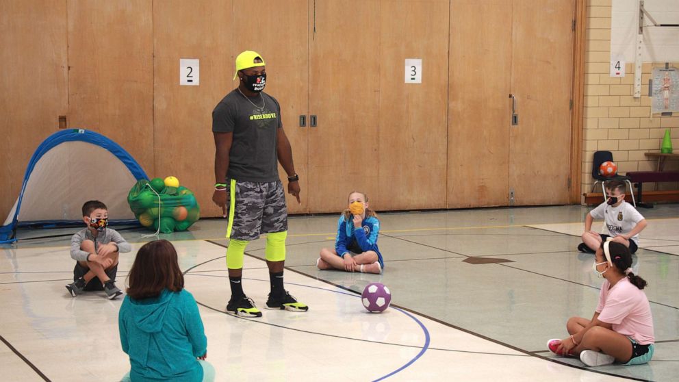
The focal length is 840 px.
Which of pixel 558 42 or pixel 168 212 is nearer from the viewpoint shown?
pixel 168 212

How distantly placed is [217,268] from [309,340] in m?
2.77

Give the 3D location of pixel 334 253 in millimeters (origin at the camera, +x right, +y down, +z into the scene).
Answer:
(-50, 606, 8133)

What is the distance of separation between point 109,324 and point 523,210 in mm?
8676

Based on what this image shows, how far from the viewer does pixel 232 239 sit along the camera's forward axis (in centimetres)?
632

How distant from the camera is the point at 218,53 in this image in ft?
38.8

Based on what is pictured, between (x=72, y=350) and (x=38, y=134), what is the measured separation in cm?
647

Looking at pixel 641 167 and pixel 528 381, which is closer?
pixel 528 381

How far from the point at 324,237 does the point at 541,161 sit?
16.3ft

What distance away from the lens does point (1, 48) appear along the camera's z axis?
35.7 ft

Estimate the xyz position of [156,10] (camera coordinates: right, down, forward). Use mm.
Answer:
(-2508, -2471, 11508)

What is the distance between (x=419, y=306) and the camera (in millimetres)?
6707

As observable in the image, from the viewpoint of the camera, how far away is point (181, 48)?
38.3 feet

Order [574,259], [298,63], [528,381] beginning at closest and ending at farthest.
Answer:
[528,381]
[574,259]
[298,63]

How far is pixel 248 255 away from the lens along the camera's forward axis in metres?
9.05

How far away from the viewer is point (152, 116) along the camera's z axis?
1160 centimetres

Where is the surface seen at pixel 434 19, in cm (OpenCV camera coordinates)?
(146, -263, 1290)

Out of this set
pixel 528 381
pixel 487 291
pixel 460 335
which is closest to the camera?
pixel 528 381

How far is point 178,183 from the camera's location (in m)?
11.1

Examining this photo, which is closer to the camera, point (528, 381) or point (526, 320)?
point (528, 381)

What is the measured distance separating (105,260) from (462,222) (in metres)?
6.31

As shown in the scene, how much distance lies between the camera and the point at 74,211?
11039mm

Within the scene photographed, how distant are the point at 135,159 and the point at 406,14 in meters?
4.64
